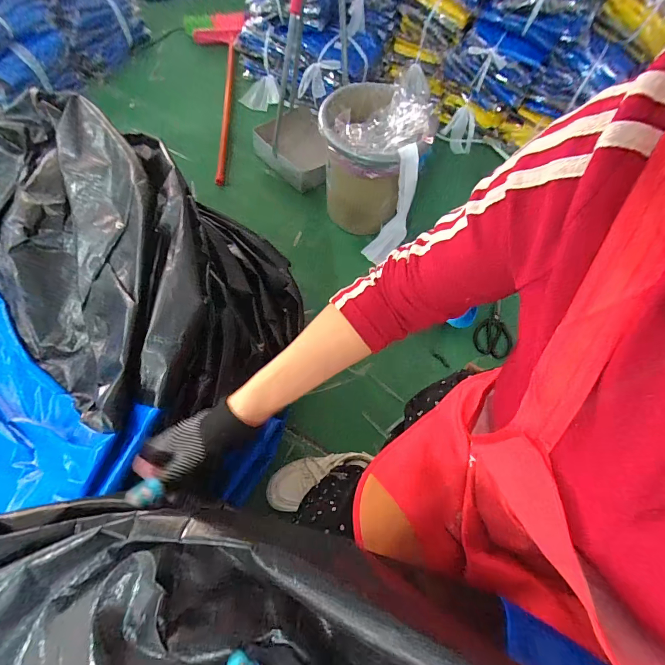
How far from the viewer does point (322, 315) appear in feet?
1.319

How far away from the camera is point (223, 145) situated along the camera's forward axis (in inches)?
45.23

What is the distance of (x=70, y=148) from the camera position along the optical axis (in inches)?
24.66

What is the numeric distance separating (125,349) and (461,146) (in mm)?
1449

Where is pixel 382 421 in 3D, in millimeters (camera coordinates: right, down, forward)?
(119, 214, 853)

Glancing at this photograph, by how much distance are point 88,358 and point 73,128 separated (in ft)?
1.341

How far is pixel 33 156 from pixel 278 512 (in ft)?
2.877

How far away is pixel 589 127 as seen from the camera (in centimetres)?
18.4

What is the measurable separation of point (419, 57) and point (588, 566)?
1.655m

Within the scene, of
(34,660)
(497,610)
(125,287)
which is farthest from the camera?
(125,287)

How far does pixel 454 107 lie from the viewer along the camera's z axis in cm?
141.9

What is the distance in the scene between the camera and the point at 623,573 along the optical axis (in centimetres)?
22.5

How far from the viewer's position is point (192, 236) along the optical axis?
52.9 centimetres

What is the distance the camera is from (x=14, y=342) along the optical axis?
634 millimetres

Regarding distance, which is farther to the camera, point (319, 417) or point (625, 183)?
point (319, 417)

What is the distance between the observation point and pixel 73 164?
0.623 m

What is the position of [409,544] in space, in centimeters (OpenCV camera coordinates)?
(8.6, 23.9, 40.4)

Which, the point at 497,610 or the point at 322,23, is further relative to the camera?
the point at 322,23

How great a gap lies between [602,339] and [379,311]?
22.0 centimetres

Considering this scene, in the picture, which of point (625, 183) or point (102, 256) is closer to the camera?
point (625, 183)

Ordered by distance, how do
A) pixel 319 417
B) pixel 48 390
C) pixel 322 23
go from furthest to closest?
1. pixel 322 23
2. pixel 319 417
3. pixel 48 390

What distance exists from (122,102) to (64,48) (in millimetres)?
204

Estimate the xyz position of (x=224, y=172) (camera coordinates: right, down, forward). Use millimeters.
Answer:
(-361, -532, 1184)
